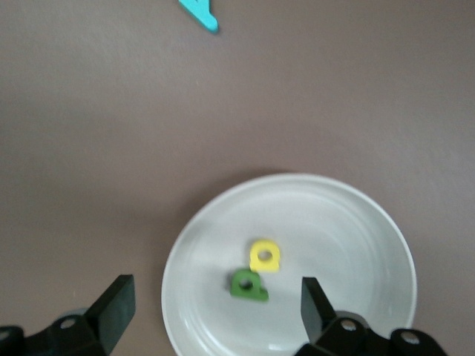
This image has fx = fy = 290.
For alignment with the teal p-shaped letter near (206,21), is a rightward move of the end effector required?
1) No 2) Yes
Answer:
1
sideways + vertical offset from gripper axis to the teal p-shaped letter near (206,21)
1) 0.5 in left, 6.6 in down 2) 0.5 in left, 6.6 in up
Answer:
2
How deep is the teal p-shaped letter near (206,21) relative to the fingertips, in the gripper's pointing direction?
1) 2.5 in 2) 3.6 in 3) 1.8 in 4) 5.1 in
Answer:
1
